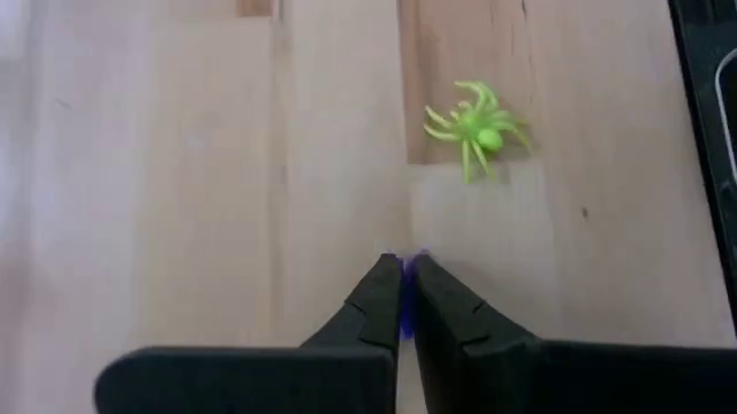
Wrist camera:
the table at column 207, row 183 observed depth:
5 in
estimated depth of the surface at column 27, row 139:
5 in
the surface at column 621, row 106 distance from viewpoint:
5 in
